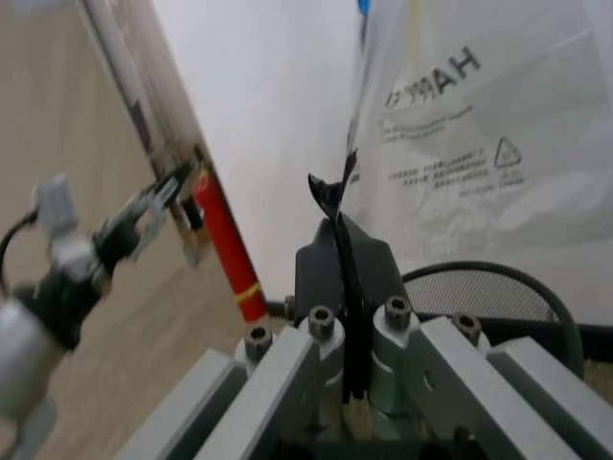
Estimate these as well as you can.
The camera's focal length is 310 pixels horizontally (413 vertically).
Query: How far from the camera would you say the bag at (478, 144) is in inches? Return JSON.
Result: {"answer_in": 19.5}
Query: For this image, determine the depth of the surface at (108, 78). I need it in inches. Return JSON.
Result: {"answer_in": 79.8}
Query: Which one is closer up, the surface at (521, 254) or the surface at (326, 156)? Return JSON.
Result: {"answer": "surface at (521, 254)"}
Query: What's the distance to the surface at (296, 155) from the camera position in inches? Return JSON.
Result: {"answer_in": 29.7}
Query: Estimate how far from the lens the surface at (286, 176) is. I need it in inches. Return JSON.
Result: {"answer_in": 31.7}
